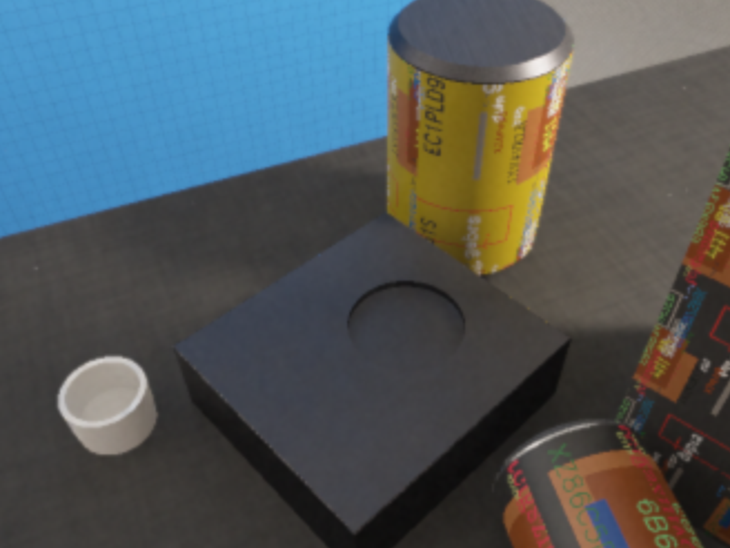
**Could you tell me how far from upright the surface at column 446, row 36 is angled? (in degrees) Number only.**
90

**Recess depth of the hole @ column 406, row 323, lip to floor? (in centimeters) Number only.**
0.4

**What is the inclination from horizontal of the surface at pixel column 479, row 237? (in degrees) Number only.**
90

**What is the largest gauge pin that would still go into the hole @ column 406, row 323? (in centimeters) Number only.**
4.5

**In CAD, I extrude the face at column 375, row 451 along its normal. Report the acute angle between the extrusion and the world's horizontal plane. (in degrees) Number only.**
90

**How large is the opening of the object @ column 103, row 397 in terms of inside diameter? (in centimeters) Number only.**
2.8

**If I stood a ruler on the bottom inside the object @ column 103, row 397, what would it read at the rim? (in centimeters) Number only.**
1.7

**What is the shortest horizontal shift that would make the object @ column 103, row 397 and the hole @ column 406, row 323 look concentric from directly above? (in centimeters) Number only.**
11.7

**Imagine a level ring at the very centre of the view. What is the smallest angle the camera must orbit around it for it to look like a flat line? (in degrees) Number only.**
46

